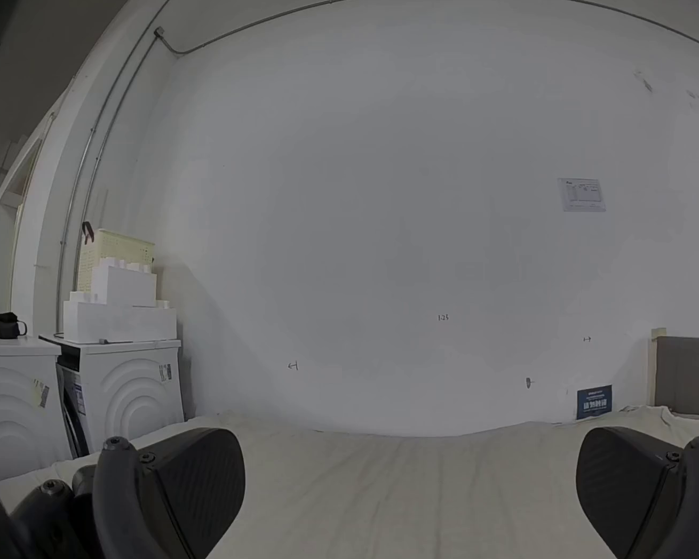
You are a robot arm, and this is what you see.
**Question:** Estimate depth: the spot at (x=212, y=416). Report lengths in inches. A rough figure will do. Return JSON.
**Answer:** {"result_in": 48}

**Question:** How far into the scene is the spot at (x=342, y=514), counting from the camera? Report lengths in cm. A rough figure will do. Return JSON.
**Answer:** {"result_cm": 54}

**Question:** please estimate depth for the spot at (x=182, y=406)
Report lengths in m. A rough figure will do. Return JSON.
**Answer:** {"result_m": 1.30}

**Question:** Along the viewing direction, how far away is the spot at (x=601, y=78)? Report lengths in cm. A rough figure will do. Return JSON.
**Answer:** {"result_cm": 103}

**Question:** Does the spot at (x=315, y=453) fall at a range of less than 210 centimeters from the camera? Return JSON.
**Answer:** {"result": true}

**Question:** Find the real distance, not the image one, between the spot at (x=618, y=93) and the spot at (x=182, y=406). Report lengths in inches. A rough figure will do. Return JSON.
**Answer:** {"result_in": 112}

